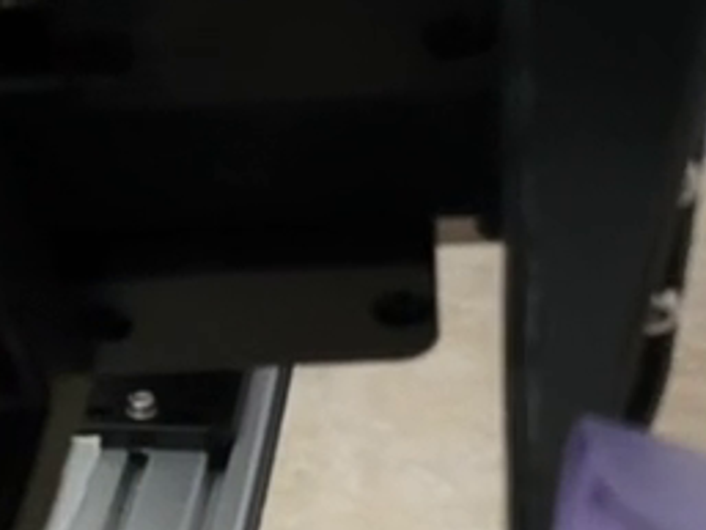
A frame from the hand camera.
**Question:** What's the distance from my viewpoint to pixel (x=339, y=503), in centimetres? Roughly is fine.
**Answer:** 49

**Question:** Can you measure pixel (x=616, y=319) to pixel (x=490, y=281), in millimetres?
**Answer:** 499

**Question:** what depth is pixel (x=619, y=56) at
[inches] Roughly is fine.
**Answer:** 5

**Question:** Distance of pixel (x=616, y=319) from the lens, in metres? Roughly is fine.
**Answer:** 0.13

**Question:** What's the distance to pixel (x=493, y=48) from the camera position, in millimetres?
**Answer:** 151

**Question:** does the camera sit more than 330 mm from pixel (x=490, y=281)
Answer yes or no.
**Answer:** yes

